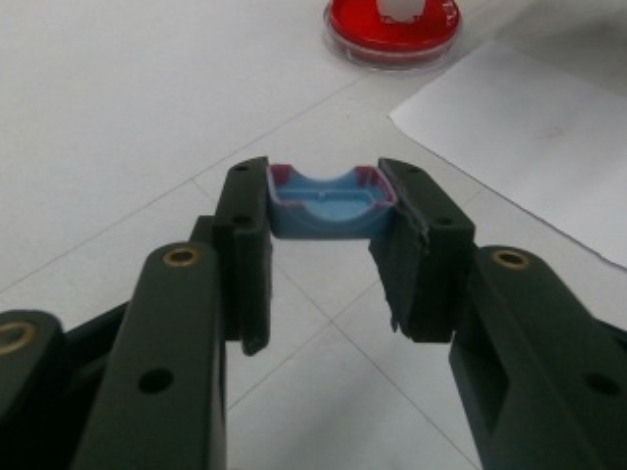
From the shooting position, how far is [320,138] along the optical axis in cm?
20.9

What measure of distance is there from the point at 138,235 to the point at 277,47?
147 mm

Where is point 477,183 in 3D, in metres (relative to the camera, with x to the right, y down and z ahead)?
(0.073, -0.023, 0.194)

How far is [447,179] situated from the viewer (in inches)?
7.66

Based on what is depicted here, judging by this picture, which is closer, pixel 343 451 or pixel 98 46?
pixel 343 451

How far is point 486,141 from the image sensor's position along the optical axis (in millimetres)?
208

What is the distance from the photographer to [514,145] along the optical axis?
20.7 centimetres

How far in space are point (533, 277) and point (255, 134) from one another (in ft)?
0.526

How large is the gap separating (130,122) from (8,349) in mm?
183

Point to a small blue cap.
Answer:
[330, 200]

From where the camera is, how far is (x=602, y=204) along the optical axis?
7.37 inches

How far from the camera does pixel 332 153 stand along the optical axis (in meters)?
0.203

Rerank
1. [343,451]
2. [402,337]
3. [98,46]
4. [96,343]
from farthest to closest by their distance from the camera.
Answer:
[98,46] → [402,337] → [343,451] → [96,343]

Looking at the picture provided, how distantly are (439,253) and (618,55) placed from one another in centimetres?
25.0

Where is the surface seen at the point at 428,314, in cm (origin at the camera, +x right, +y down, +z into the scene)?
(2.3, 1.6, 8.9)

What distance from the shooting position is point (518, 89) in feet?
0.761

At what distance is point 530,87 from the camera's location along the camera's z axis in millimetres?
234

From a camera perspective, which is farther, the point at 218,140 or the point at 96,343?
the point at 218,140

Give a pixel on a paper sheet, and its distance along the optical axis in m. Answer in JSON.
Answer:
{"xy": [563, 155], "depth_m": 0.204}
